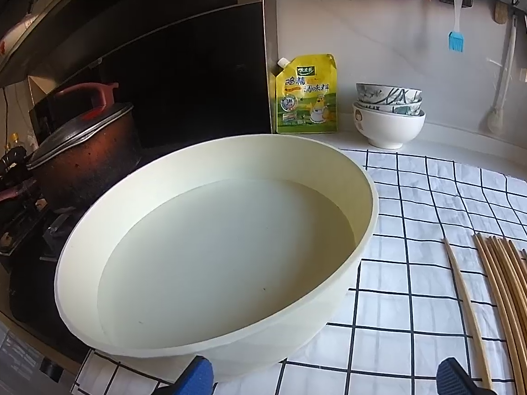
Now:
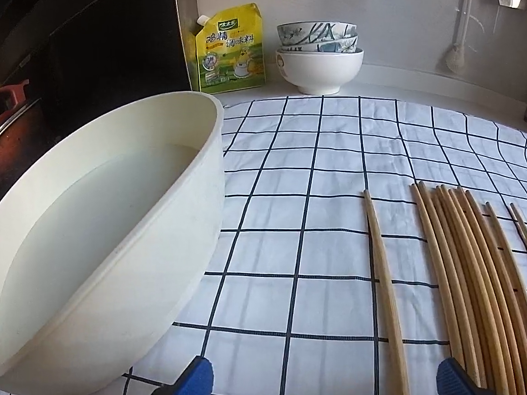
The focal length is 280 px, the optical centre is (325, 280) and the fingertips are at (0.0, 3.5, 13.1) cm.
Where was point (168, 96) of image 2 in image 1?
[278, 137]
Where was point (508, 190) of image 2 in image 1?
out of view
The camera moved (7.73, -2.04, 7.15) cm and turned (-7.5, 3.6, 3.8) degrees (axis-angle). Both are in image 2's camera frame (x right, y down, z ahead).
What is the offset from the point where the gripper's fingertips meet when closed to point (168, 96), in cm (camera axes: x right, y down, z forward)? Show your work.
Match in image 1: (278, 137)
Lens distortion: too large to triangulate
Depth by eye ≈ 18.9 cm
Right of the camera ≈ -14.7 cm
Down from the camera ≈ -17.3 cm
From the fingertips = (right, down, depth) - fingertips = (-14.7, -17.3, 18.9) - (0.0, 3.5, 13.1) = (-14.7, -20.8, 5.8) cm
If I closed now, would that point be between the fingertips? no
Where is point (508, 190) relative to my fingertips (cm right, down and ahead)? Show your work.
Match in image 1: out of view, so can't triangulate
Depth by eye ≈ 24.0 cm
Right of the camera ≈ 19.5 cm
Down from the camera ≈ -9.6 cm
From the fingertips = (right, down, depth) - fingertips = (19.5, -9.6, 24.0) - (0.0, 3.5, 13.1) = (19.5, -13.1, 10.9) cm
If I closed now, would that point be between the fingertips? no
